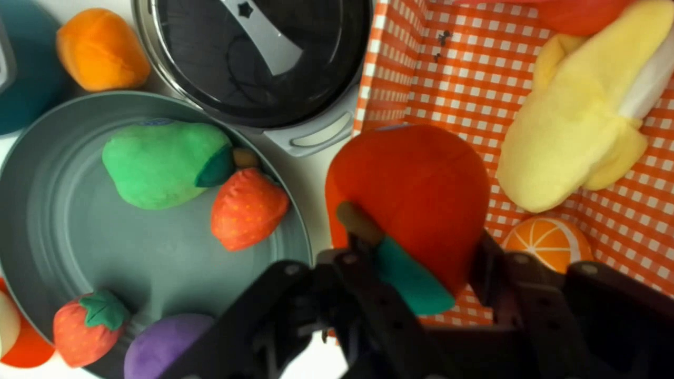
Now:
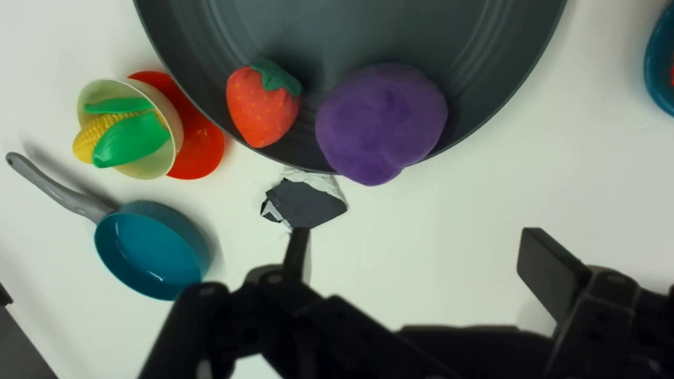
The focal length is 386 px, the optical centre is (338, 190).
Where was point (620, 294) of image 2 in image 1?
on the gripper
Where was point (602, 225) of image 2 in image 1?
out of view
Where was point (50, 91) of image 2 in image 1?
out of view
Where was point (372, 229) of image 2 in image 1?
out of view
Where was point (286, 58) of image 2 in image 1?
[123, 288]
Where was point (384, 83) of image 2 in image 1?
[175, 340]
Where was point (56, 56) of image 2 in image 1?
out of view
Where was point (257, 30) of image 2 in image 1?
[102, 265]
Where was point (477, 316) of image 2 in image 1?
out of view
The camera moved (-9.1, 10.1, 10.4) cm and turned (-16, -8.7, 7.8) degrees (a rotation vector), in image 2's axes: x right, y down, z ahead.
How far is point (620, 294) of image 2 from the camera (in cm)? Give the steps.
In image 1: it moves with the camera, so can't triangulate
Estimated depth ≈ 10.8 cm
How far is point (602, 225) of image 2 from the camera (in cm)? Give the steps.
In image 1: out of view, so can't triangulate
Estimated depth ≈ 30.3 cm
